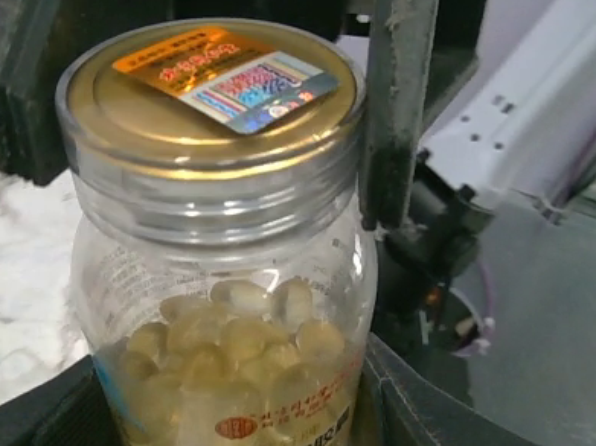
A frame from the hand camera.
Estimate the camera's range to the gold lid located at <211, 89>. Give it in millimeters. Leave out the unit.
74
distance camera pixel <293, 369>
Give it in millimeters. Leave out the unit.
90
From this vantage point, how far off is pixel <157, 335>? Give it in millimeters. Leave out the unit.
84
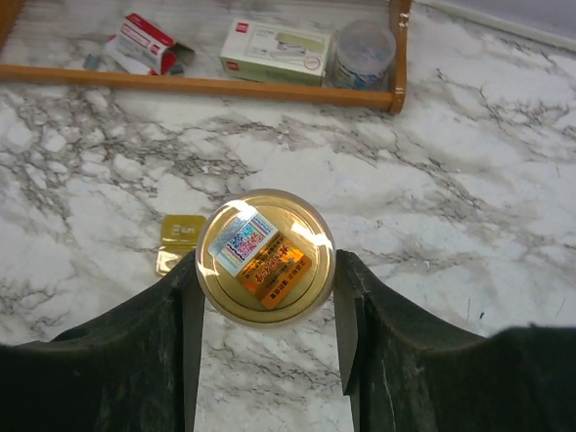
Estimate the camera's range to pixel <473, 21>. Give it in millimeters. Leave out the unit.
465
distance camera the round grey tin located at <364, 56>
Give it in millimeters. Leave out the unit.
386
From this vantage point, how far off is the red-and-white packet located at <145, 41>? Give it in millimeters. Leave out the unit.
406
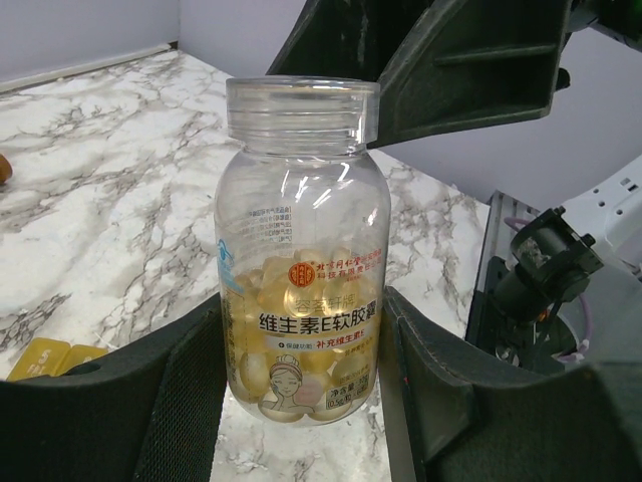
Estimate the camera's range to pixel <42, 278>. Give it in millimeters. Leave out the unit.
369
distance camera pixel <341, 66>
Give it in millimeters. Leave out the unit.
191
From this vantage point, how far off is pixel <496, 62>? Give it in millimeters. Leave out the unit.
142
